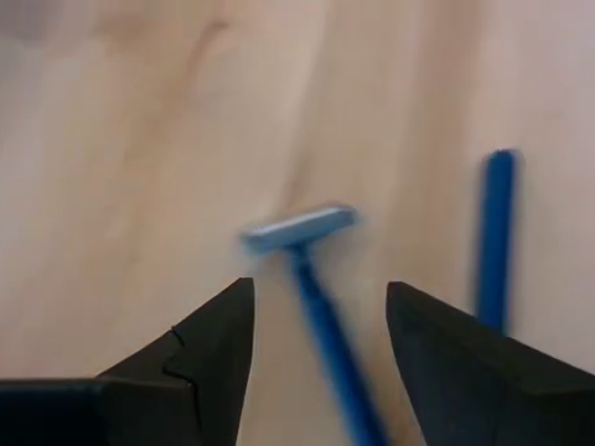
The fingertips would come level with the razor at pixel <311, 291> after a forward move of 0.034 meters.
